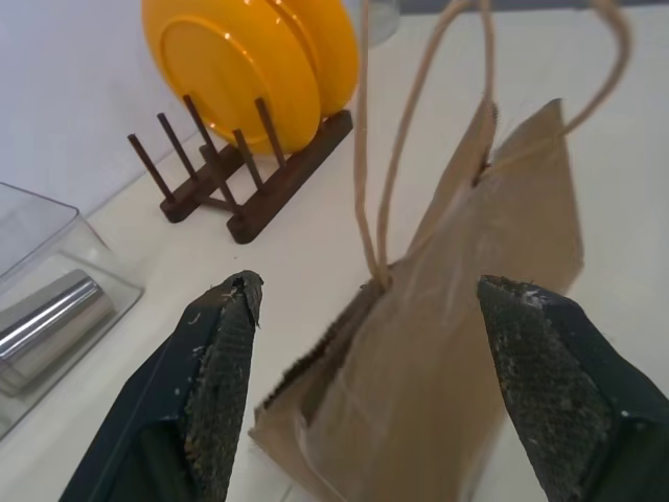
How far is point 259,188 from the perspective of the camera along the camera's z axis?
0.39 meters

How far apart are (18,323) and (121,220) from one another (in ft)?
0.58

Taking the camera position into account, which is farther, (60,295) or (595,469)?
(60,295)

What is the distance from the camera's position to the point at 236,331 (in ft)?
0.27

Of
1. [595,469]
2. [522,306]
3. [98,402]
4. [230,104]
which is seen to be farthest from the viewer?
[230,104]

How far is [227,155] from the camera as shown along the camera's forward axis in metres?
0.46

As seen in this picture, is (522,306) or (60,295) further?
(60,295)

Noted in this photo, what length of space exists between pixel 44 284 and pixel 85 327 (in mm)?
46

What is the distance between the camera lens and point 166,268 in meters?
0.38

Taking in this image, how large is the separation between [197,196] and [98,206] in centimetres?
14.6

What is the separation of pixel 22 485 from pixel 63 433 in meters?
0.03

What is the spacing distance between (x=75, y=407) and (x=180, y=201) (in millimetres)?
208

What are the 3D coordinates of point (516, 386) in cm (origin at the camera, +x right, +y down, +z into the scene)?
(3.7, 2.7, 8.4)

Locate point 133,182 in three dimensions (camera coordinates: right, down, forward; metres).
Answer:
(-0.246, -0.090, 0.506)

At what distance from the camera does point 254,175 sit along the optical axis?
37.8 centimetres

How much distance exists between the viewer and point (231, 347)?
79 mm

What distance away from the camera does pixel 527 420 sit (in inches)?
3.10

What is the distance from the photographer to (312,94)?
0.35 m

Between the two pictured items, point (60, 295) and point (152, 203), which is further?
point (152, 203)

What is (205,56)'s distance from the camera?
1.151ft

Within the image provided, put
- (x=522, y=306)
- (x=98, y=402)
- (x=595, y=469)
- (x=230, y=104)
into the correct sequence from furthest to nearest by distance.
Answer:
(x=230, y=104)
(x=98, y=402)
(x=522, y=306)
(x=595, y=469)

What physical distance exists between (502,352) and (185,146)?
52.7 centimetres

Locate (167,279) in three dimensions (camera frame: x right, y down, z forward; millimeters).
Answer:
(-148, 22, 370)
